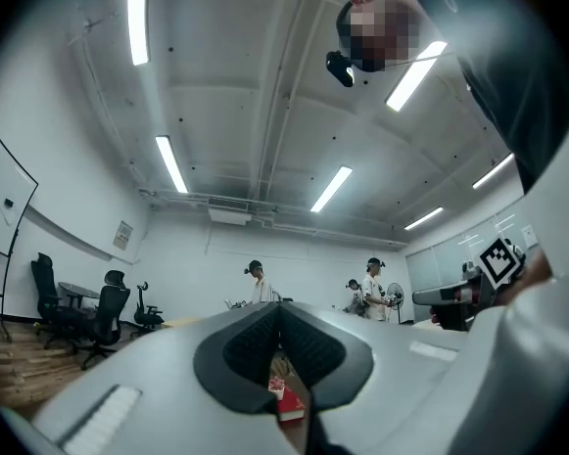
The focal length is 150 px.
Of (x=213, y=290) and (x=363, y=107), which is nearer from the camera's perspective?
(x=363, y=107)

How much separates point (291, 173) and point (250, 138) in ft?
3.848

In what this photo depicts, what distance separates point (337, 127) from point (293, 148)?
86.9 cm

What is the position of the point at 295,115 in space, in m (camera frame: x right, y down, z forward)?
(0.180, -1.777, 2.031)

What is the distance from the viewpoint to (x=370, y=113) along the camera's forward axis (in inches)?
73.96

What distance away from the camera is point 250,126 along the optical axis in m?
2.130

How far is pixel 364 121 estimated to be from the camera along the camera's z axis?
6.689ft

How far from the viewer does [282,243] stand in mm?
3915

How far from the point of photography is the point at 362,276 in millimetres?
4084

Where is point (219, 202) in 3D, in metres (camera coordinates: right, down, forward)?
(-1.420, -0.569, 3.065)

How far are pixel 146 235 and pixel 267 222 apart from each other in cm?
326.7

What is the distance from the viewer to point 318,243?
4.191 m

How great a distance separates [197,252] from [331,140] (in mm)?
3784

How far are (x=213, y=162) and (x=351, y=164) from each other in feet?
9.497

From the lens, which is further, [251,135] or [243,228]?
[243,228]

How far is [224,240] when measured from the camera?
3.542m

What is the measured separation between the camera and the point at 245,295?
3122 millimetres

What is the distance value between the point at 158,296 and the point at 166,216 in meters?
2.083

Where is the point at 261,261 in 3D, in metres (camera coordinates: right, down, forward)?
(-0.558, 0.850, 3.558)

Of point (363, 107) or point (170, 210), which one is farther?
point (170, 210)

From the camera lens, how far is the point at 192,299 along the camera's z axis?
2.750m
